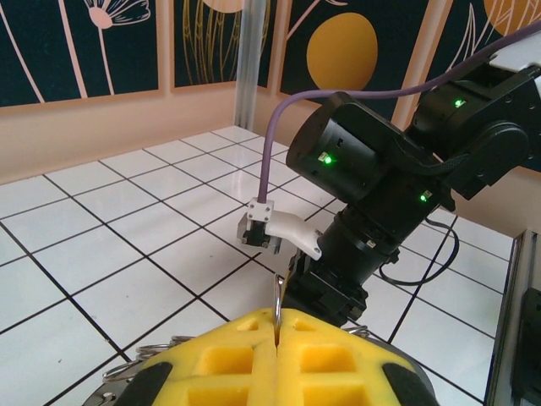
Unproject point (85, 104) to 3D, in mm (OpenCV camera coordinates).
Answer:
(-345, -189, 625)

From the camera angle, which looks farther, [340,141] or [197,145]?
[197,145]

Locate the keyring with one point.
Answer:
(277, 296)

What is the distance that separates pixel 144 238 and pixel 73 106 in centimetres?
32.3

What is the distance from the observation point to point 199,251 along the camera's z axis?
1.522 ft

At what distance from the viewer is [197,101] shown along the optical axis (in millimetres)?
833

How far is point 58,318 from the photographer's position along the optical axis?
1.132ft

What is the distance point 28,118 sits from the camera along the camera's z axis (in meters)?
0.560

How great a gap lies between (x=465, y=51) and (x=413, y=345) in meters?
0.541

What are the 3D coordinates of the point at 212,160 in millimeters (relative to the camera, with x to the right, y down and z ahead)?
(-121, -96, 722)

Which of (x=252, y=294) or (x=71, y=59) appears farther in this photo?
(x=71, y=59)

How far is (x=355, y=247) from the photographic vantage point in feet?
0.879

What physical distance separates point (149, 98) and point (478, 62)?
25.46 inches

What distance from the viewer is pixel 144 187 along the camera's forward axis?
0.588 metres

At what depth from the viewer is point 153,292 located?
1.284ft

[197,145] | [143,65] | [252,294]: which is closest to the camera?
[252,294]

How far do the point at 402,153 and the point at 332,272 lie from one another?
0.112 m

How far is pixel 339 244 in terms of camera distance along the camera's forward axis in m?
0.276
